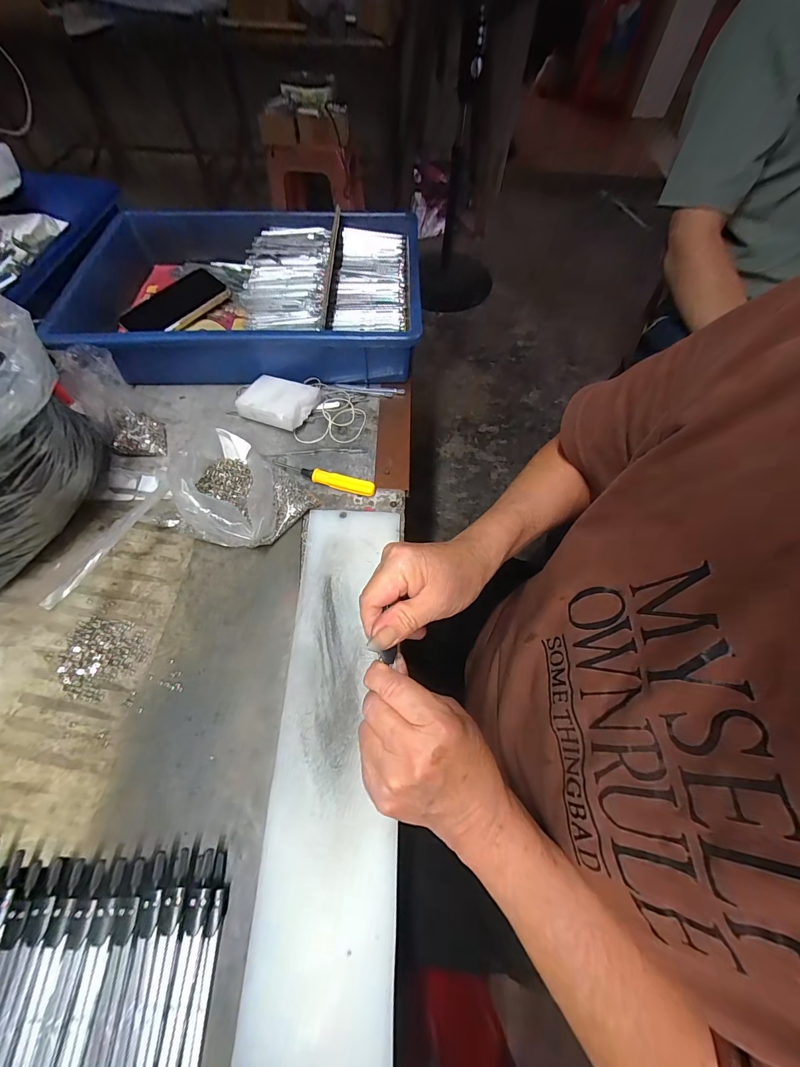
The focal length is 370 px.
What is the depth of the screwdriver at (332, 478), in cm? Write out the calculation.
Opposite edges: (276, 465), (376, 489)
Actual span across the line of sight ≈ 11.3 cm
Span in the image = √((376 - 276)² + (489 - 465)²) = 103 px
Depth = focal length · actual span / span in the image = 370 · 11.3 / 103 = 40.6 cm
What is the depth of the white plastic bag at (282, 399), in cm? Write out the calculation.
Opposite edges: (242, 392), (311, 411)
Actual span across the line of sight ≈ 8.7 cm
Span in the image = √((311 - 242)² + (411 - 392)²) = 72 px
Depth = focal length · actual span / span in the image = 370 · 8.7 / 72 = 44.7 cm
